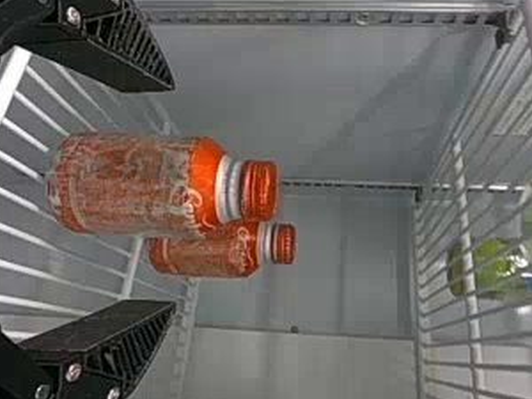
Could you tell me how long the red-capped bottle near <137, 185> is in the real world? Reply in plain English.
Looks like 13.6 cm.
the red-capped bottle near <137, 185>, width
Reply in plain English.
Looks like 5.8 cm.
Along the viewing direction, how far away is the red-capped bottle near <137, 185>? Reply in plain English.
It's 22.1 cm away.
